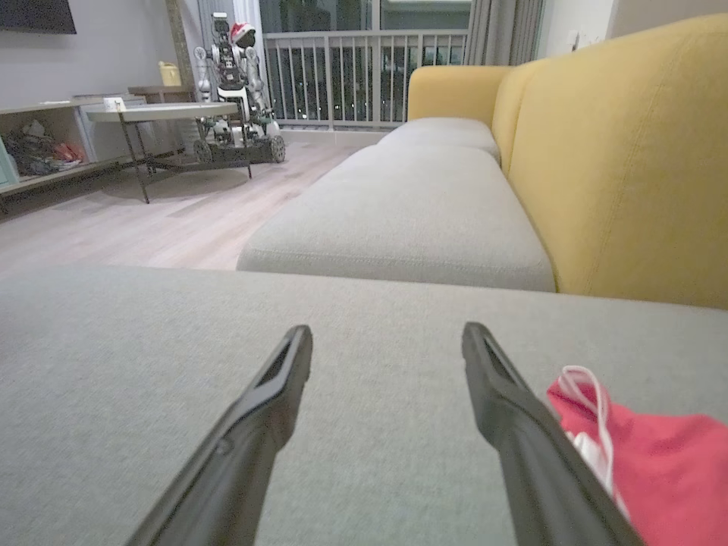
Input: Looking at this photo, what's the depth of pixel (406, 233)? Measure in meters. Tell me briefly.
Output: About 0.67 metres.
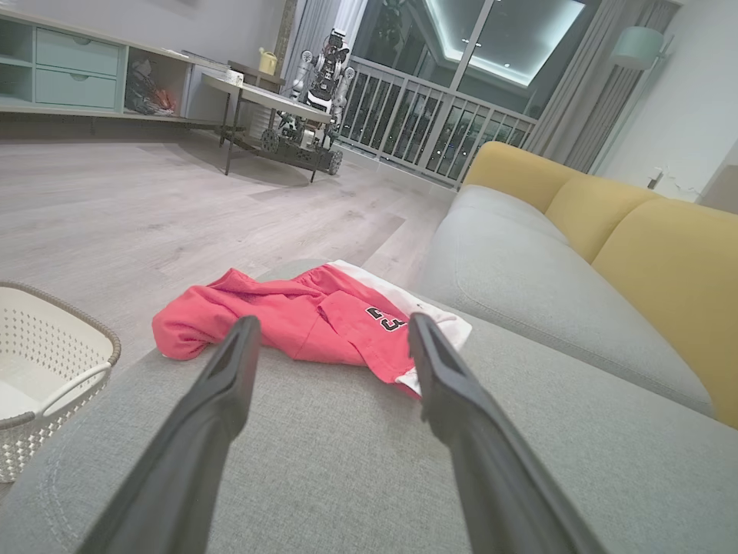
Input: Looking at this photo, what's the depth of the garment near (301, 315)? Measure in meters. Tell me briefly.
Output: About 0.34 metres.
